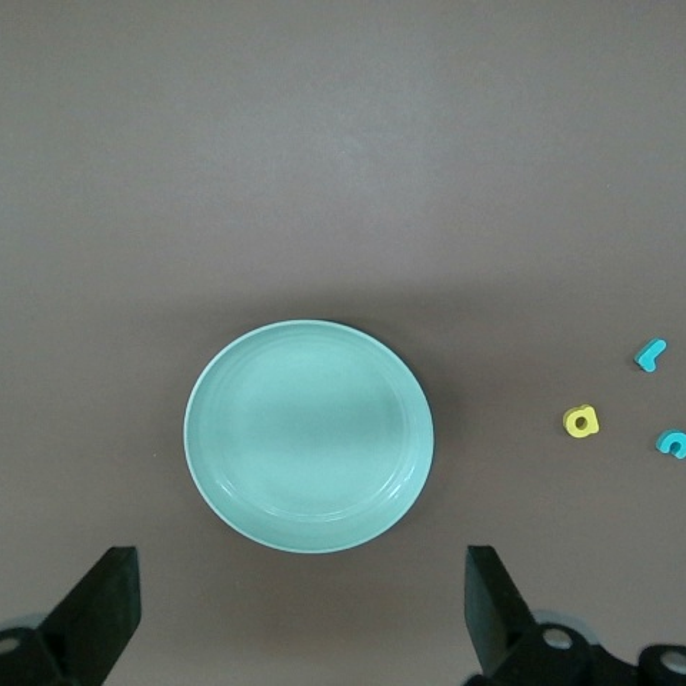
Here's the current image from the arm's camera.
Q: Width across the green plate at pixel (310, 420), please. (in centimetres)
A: 19.5 cm.
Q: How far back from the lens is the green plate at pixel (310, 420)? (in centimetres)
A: 45.6 cm.
